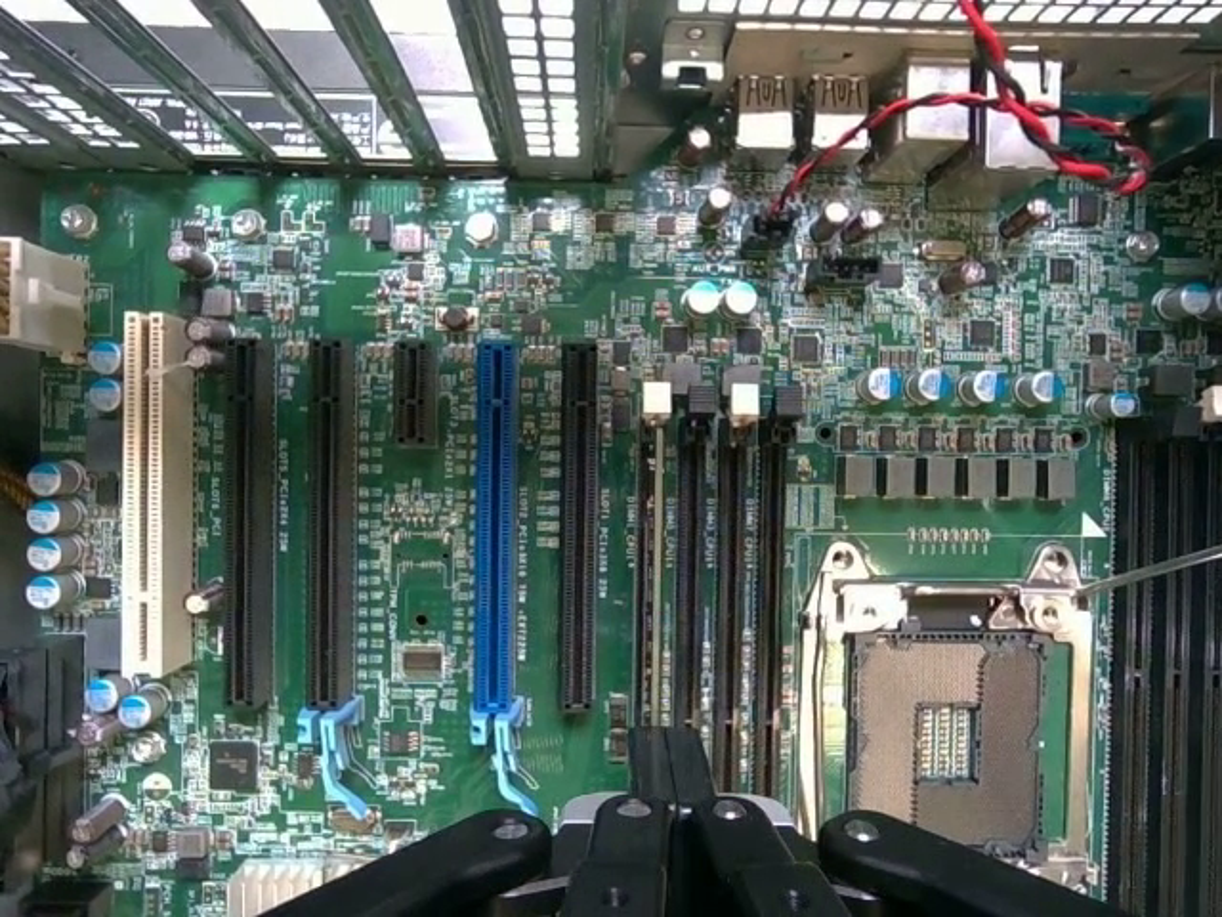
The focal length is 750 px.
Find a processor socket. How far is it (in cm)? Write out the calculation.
Location: (948, 717)
Opposite edges: (798, 698), (1088, 704)
Apparent size = √((1088 - 798)² + (704 - 698)²) = 290 px
Real size ≈ 7.7 cm
Distance from the camera = focal length · real size / apparent size = 750 · 7.7 / 290 = 19.9 cm
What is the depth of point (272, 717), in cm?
19.1
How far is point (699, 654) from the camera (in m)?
0.192
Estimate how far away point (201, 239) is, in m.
0.189
